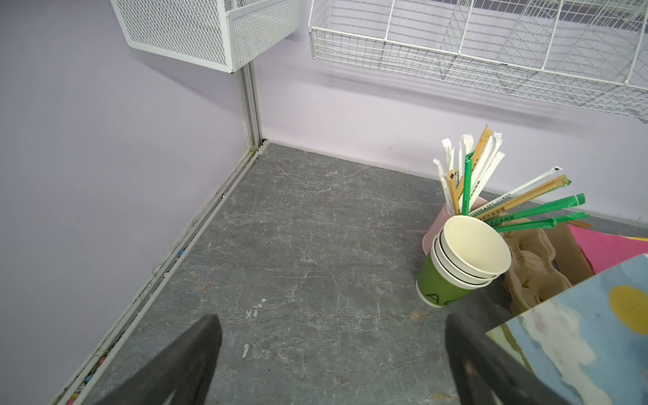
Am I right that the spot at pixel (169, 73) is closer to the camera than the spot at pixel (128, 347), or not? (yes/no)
No

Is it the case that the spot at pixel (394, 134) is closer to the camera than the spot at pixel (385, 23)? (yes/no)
No

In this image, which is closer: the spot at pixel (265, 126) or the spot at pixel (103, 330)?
spot at pixel (103, 330)

